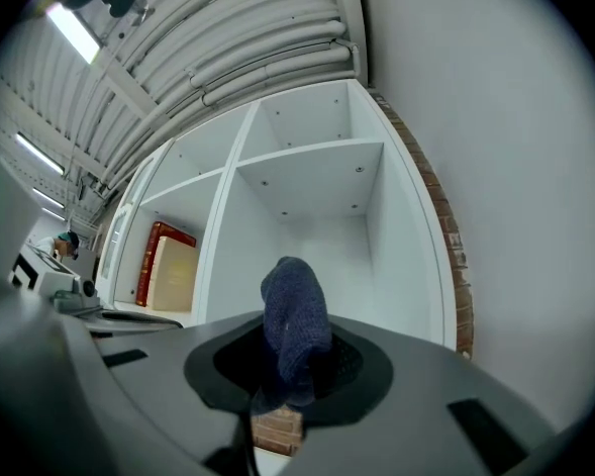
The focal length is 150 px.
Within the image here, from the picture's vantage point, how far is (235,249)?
0.815ft

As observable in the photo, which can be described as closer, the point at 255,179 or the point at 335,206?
the point at 255,179

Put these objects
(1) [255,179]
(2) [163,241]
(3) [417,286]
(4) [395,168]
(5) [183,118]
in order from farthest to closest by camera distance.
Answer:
(5) [183,118] > (2) [163,241] > (1) [255,179] > (4) [395,168] > (3) [417,286]

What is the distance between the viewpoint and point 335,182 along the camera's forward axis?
0.957 feet

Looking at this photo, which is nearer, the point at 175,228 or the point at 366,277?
the point at 366,277

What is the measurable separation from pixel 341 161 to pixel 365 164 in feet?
0.140

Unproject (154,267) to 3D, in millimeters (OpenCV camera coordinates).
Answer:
(-429, 87, 352)

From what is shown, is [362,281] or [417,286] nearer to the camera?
[417,286]

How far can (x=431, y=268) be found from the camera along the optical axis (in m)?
0.128

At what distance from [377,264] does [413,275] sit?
0.533 ft

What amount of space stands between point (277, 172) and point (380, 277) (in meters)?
0.298

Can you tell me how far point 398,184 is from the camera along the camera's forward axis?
0.184 metres

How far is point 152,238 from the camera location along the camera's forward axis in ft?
1.254

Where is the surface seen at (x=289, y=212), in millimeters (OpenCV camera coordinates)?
(-22, -68, 410)

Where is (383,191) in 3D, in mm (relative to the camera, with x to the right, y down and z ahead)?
(150, -81, 241)

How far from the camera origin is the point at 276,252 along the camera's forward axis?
0.420 m

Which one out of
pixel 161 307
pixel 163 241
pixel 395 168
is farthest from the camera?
pixel 163 241

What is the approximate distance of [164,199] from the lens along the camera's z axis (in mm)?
337

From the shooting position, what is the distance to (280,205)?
379 millimetres

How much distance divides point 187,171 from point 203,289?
62.2cm

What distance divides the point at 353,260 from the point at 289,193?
23.0cm

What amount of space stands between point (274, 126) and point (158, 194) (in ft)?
1.375

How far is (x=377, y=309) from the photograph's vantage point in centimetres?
31.1
